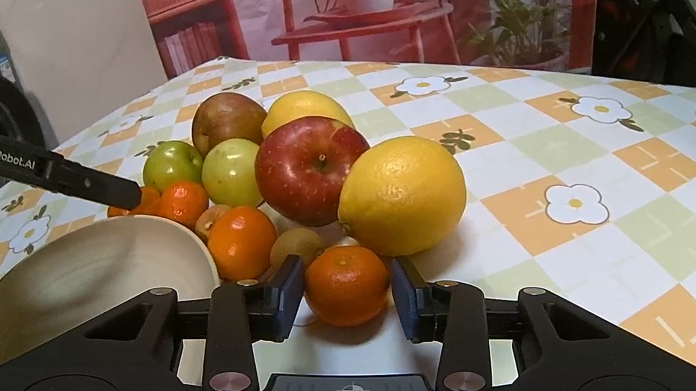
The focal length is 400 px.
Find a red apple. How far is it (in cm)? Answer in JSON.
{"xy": [310, 168], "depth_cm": 20.9}
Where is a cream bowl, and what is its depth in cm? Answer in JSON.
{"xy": [88, 268], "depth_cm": 21.5}
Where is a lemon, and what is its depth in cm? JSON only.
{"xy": [401, 195], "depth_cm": 17.1}
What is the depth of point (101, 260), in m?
0.218
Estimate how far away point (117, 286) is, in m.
0.202
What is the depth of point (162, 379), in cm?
5.4
